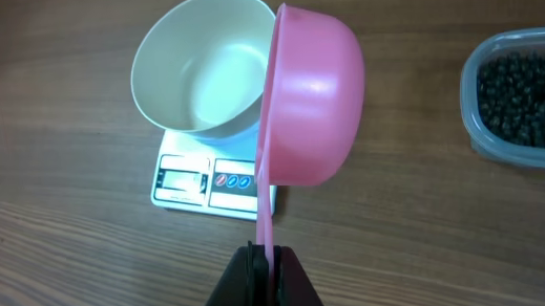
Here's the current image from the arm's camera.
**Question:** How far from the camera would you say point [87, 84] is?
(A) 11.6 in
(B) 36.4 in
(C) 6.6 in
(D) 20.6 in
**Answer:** D

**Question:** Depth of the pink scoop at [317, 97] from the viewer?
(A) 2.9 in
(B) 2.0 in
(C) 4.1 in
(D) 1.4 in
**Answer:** C

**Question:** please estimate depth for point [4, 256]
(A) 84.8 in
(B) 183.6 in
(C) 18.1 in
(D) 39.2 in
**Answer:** C

